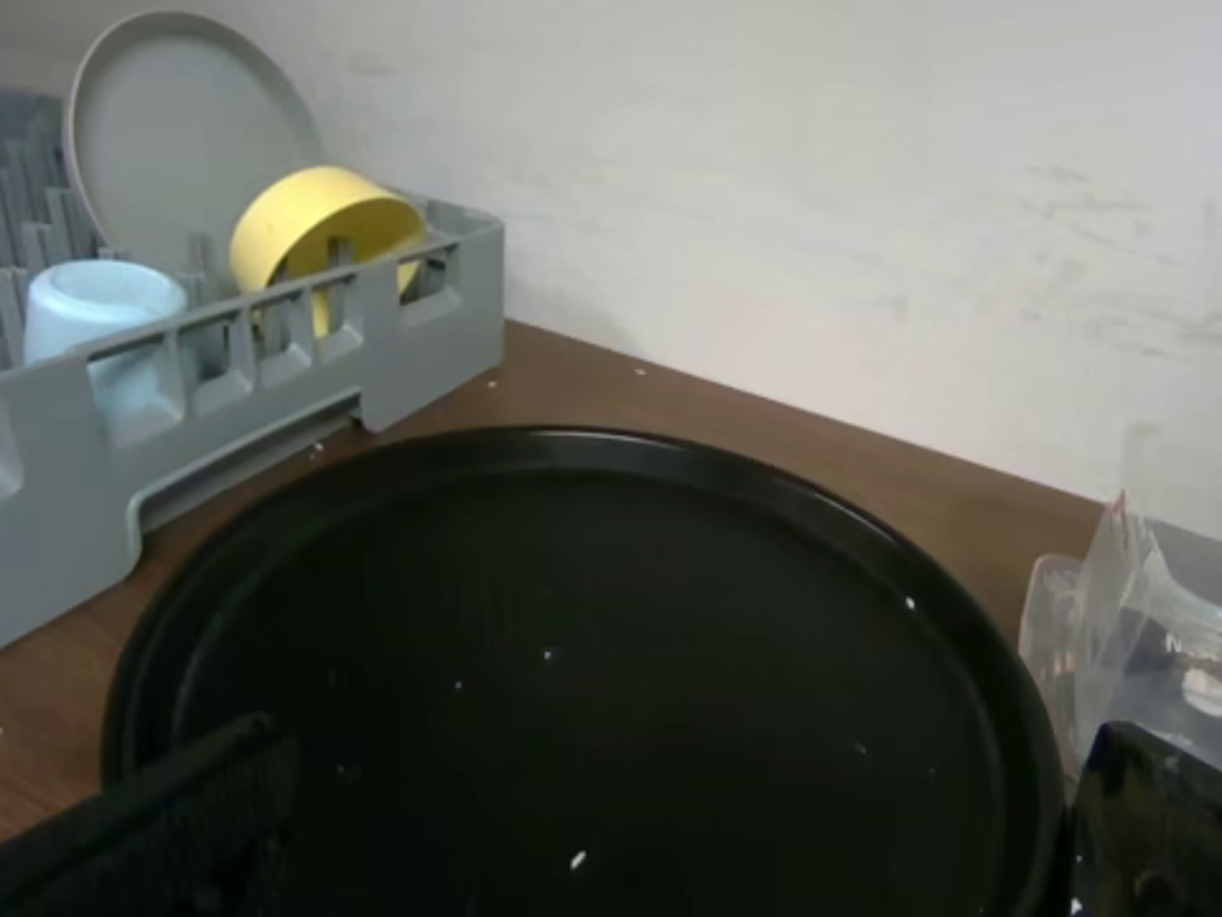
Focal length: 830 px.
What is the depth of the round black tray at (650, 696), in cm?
32.9
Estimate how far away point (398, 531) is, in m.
0.410
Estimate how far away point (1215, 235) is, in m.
0.500
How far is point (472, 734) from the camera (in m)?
0.308
